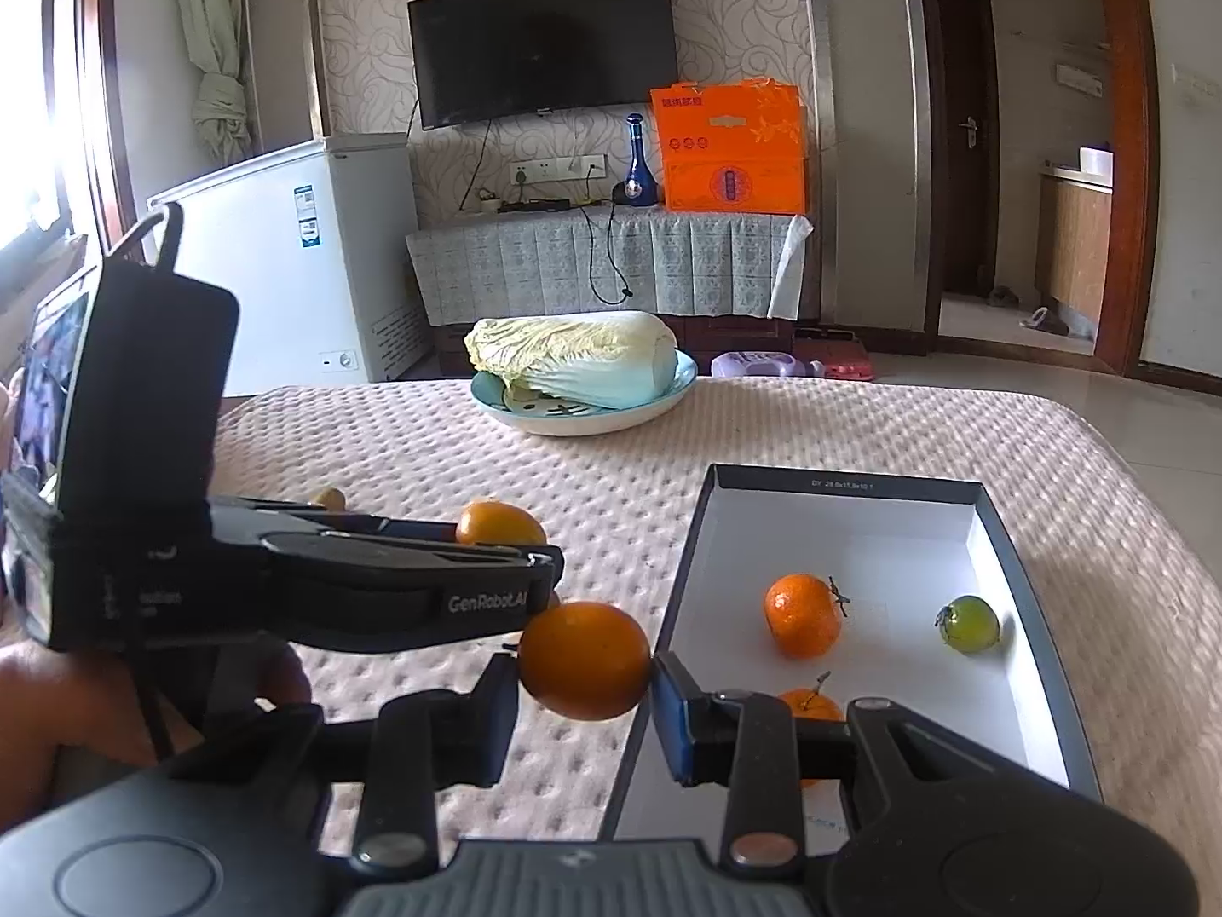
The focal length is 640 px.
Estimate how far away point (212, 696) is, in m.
0.145
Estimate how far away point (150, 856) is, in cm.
4.6
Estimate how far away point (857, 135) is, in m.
1.646
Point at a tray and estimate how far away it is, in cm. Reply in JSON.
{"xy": [903, 545], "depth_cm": 34.2}
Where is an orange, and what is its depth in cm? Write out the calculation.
Location: (581, 652)
Endpoints: (584, 602), (584, 719)
Apparent span = 719 - 602 = 117 px
Physical span ≈ 2.6 cm
Depth = focal length · physical span / apparent span = 640 · 2.6 / 117 = 14.2 cm
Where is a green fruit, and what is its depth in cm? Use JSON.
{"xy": [965, 621], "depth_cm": 25.6}
